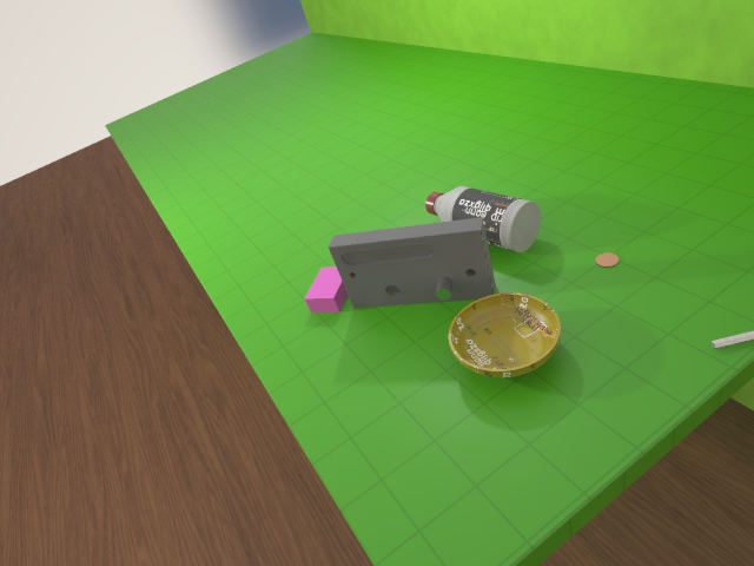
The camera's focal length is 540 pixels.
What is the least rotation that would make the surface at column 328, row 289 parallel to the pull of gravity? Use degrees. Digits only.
90
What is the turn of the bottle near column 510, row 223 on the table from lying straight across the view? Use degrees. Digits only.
47
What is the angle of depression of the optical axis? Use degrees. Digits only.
36
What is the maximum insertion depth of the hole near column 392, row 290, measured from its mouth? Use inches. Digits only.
0.2
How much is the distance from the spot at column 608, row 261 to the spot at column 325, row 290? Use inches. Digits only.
12.6
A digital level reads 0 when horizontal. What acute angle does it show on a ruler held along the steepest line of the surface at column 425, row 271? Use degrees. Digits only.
90
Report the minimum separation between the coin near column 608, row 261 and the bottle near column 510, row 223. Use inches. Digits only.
3.0
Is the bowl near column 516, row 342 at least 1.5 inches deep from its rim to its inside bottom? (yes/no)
no
